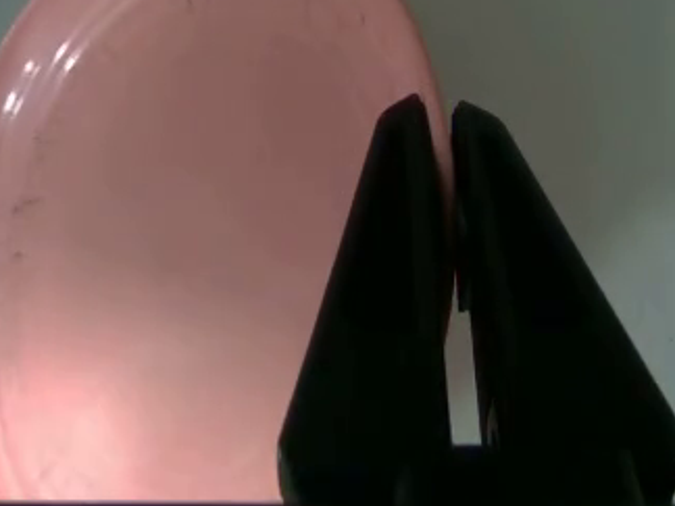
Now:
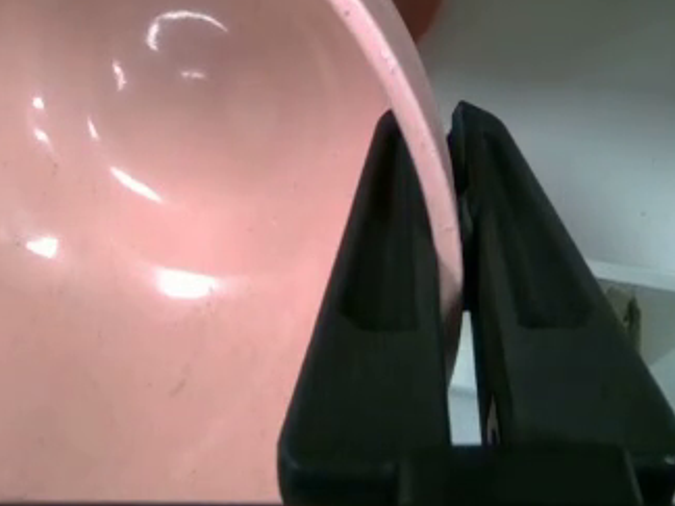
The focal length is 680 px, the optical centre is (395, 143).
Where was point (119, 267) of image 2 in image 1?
out of view
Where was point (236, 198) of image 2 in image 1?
out of view
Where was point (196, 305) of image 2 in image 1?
out of view
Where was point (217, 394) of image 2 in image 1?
out of view
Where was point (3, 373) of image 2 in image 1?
out of view
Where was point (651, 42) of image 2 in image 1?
out of view
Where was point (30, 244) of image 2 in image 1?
out of view
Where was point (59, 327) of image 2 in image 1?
out of view
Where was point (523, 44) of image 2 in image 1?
out of view
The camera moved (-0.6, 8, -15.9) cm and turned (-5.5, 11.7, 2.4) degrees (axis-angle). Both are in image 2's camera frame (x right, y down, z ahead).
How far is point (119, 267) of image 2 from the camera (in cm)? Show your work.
Same point in image 1: out of view, so can't triangulate
Depth by eye ≈ 17.0 cm
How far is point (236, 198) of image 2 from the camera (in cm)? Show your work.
Same point in image 1: out of view, so can't triangulate
Depth by eye ≈ 16.5 cm
